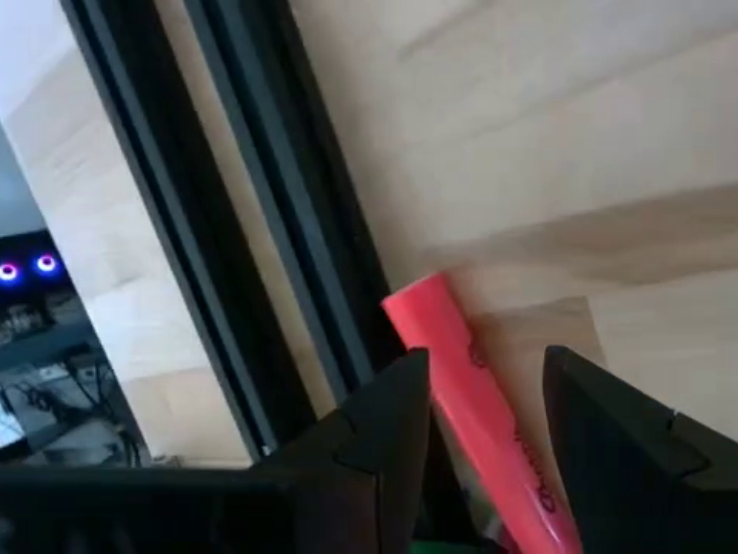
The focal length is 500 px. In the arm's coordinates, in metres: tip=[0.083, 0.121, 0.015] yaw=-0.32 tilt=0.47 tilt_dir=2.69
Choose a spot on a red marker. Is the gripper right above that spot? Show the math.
Red marker: at (466, 403)
Spot straight below the gripper: (517, 319)
Offset right in the image: about -0.011 m
Offset up in the image: about -0.024 m
Image right, in the arm's axes = (cos(yaw), sin(yaw)) = (cos(-0.32), sin(-0.32)) = (0.949, -0.315)
Image up, in the arm's axes = (-sin(yaw), cos(yaw)) = (0.315, 0.949)
Move = offset right * image right + offset up * image up = -0.011 * (0.949, -0.315) + (-0.024) * (0.315, 0.949) = (-0.018, -0.019) m
Goal = tip + move = (0.083, 0.121) + (-0.018, -0.019) = (0.065, 0.102) m
Distance to move = sqrt((-0.018)^2 + (-0.019)^2) = 0.026 m
Lined up (within 0.02 m)? 0.026 >= 0.02, so no
